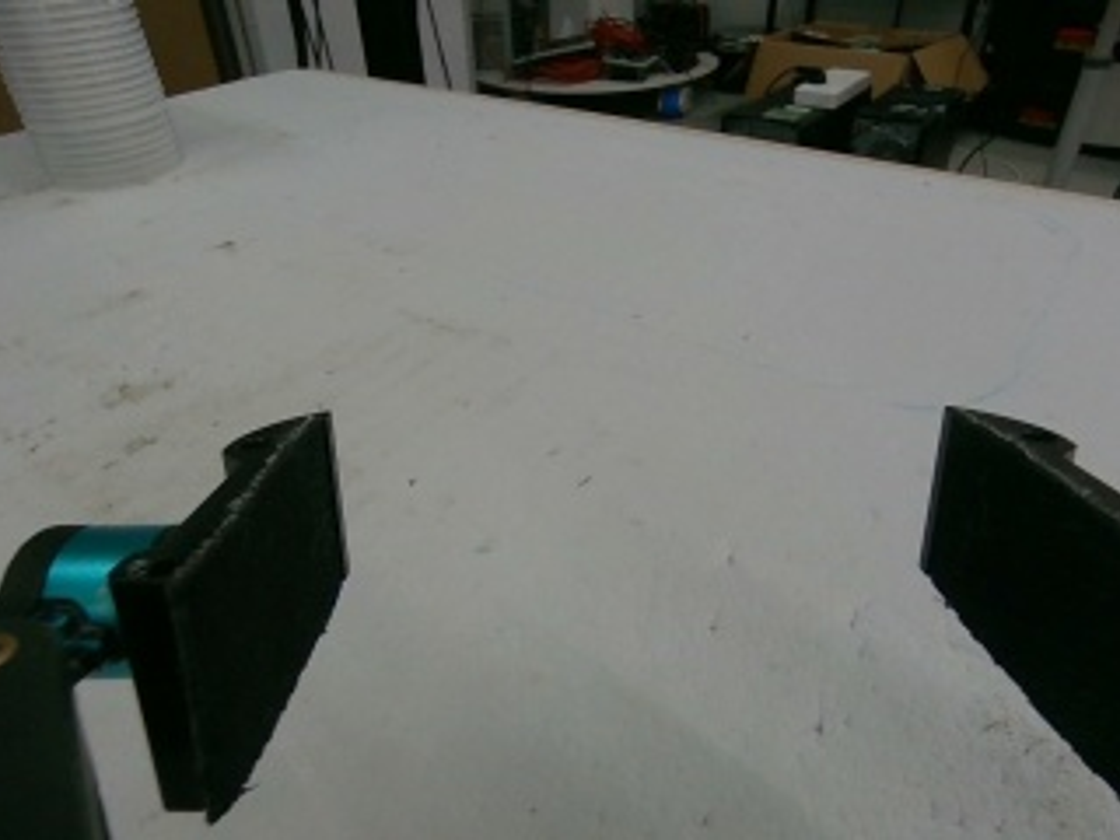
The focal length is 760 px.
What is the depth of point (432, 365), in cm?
23.7
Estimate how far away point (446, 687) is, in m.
0.145
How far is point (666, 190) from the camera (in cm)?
35.2
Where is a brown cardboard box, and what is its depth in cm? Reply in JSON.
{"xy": [911, 57], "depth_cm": 141.1}
